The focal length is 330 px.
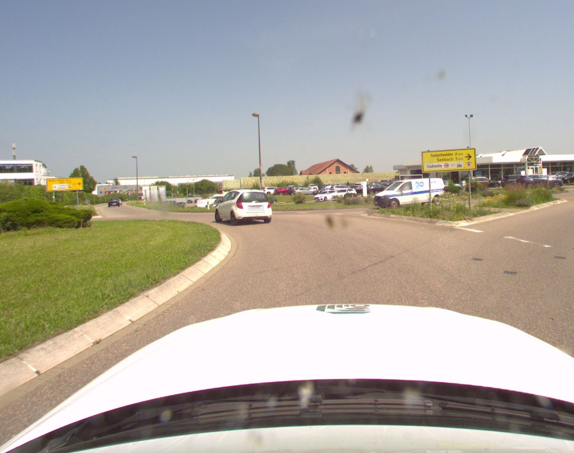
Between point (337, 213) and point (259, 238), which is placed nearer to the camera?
point (259, 238)

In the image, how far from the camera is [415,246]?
781 centimetres

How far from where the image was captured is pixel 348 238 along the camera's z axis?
31.3 ft

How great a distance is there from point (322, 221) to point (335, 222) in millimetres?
799

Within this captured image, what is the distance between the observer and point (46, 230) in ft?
45.4

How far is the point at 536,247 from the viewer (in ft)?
22.5

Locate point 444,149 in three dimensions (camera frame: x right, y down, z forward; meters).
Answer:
(7.27, -3.41, 13.77)

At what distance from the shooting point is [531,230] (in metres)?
9.17

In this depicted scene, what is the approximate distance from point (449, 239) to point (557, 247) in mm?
2474

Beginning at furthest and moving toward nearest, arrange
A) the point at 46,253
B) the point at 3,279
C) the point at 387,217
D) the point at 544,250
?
1. the point at 387,217
2. the point at 46,253
3. the point at 544,250
4. the point at 3,279

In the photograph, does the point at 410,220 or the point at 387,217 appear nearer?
the point at 410,220

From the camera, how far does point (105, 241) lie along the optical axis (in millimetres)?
9716

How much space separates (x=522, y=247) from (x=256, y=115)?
80.6ft

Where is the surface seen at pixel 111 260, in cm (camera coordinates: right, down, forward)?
(-329, 59, 710)

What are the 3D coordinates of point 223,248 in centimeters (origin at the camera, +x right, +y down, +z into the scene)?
(-145, 48, 835)

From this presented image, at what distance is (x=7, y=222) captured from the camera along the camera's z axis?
1382 centimetres

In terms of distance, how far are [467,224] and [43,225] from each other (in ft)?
51.9

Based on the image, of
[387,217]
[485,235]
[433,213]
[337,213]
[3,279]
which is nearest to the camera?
[3,279]

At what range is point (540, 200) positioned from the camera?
16874 mm

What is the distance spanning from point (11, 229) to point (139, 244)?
8066 millimetres

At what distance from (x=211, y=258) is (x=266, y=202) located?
26.0ft

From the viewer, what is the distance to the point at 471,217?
11690 mm

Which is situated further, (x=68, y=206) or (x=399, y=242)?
(x=68, y=206)
